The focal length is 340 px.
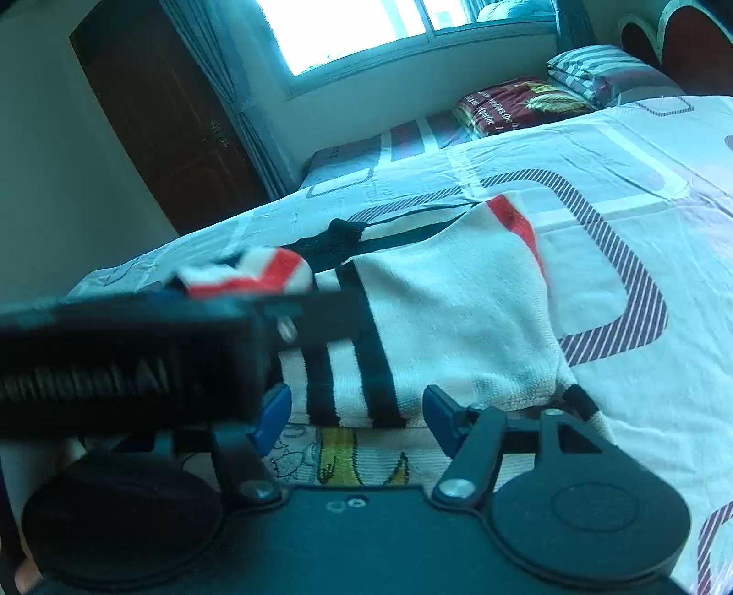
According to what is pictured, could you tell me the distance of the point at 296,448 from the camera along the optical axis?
193 millimetres

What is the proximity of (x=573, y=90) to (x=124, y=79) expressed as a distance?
100.58 inches

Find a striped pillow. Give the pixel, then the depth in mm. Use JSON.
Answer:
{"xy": [590, 68], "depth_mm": 878}

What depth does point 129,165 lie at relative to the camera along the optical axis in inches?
72.49

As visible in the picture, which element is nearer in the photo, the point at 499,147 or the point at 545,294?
the point at 545,294

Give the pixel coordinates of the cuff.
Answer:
(257, 274)

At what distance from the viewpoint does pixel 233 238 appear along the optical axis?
1.637 feet

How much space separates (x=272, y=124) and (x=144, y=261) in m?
1.42

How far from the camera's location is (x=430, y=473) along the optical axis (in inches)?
6.08

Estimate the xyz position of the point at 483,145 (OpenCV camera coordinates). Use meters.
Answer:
(0.173, -0.234, 0.416)

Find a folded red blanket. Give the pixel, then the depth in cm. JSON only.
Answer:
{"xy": [517, 105], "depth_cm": 101.1}

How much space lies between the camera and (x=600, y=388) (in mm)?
148

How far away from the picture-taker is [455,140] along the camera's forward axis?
4.093ft

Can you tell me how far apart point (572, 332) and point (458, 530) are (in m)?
0.18

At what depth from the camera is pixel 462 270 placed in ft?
0.81

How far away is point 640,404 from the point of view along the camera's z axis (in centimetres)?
12.9

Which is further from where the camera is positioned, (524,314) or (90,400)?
(524,314)

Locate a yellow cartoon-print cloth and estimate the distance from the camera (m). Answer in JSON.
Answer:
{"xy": [339, 457], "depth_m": 0.180}

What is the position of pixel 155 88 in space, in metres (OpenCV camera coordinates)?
(-1.285, -1.404, 1.503)

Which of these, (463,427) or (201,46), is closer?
(463,427)

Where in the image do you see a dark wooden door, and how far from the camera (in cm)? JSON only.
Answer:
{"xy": [165, 124], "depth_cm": 168.7}

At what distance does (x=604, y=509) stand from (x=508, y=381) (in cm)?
13.2
